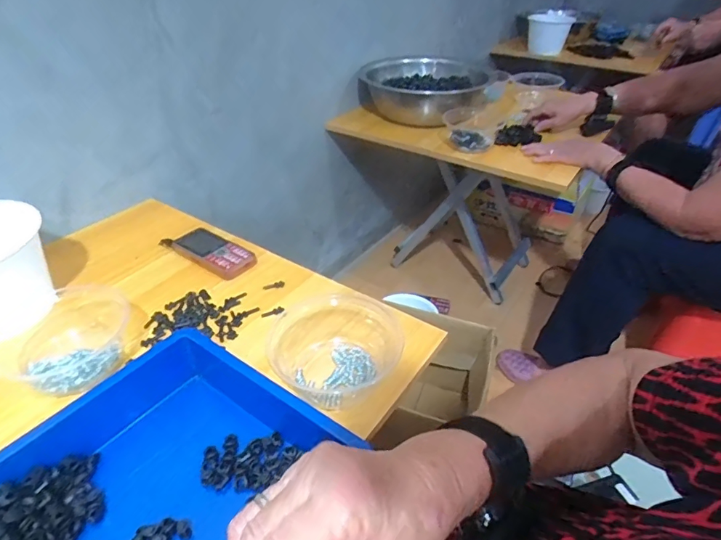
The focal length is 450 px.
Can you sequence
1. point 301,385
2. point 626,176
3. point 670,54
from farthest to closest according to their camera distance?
point 670,54
point 626,176
point 301,385

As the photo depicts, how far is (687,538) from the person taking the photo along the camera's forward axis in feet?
0.761

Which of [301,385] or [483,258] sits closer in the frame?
[301,385]

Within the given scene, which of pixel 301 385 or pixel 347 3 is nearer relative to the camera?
pixel 301 385

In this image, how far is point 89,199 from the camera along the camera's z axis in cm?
75.8

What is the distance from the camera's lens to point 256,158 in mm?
1039

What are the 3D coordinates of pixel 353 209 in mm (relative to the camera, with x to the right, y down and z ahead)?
(-22, -193, 1450)

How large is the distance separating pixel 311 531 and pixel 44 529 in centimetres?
27.7

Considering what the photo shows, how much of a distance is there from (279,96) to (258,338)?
2.136 ft

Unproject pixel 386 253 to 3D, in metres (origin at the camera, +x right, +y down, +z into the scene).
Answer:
(0.089, -0.056, 1.568)

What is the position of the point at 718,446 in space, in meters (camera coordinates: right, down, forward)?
(0.209, 0.103, 0.265)

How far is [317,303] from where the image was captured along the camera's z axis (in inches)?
22.87

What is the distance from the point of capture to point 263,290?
61.5 cm

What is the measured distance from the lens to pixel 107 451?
1.387ft

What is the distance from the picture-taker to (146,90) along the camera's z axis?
74.6 cm

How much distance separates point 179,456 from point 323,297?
245 millimetres

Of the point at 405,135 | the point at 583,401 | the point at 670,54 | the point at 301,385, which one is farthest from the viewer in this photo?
the point at 670,54

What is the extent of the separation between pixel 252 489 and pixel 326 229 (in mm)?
1012

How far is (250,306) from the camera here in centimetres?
59.2

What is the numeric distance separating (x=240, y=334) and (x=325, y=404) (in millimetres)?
148

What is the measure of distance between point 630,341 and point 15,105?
3.994ft

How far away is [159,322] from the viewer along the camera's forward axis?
56.8cm
